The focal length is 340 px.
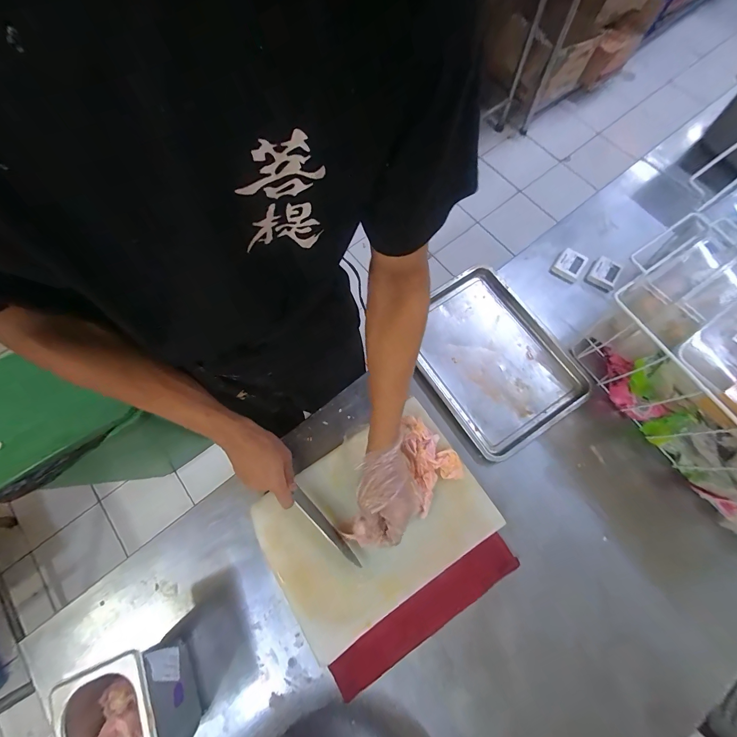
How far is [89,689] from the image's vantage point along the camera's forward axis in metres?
0.419

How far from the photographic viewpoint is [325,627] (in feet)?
1.718

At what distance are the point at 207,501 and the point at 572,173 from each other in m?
2.164

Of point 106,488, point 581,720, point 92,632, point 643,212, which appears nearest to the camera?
point 581,720

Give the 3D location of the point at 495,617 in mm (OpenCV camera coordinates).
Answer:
(198, 388, 537)

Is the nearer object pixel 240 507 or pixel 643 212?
pixel 240 507

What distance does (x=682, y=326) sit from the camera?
0.485 meters

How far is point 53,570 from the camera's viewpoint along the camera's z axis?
1.226 meters

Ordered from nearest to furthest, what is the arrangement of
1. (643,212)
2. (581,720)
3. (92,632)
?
(581,720) → (92,632) → (643,212)

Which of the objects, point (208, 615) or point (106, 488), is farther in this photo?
point (106, 488)

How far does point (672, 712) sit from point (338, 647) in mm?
444

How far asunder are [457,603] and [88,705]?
487mm

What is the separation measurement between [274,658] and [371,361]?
1.545 feet

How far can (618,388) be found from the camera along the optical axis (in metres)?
0.598

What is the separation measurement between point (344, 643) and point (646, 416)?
0.601 meters

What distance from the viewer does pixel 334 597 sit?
21.05 inches

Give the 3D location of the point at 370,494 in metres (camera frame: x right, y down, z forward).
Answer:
(0.003, 0.171, 0.469)

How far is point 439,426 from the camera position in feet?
2.024

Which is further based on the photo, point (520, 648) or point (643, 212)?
point (643, 212)

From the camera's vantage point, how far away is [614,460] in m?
0.589

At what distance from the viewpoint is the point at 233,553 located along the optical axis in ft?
1.813

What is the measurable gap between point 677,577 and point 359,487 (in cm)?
50.0

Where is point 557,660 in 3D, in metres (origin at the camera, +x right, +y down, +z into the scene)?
(0.273, 0.423, 0.499)
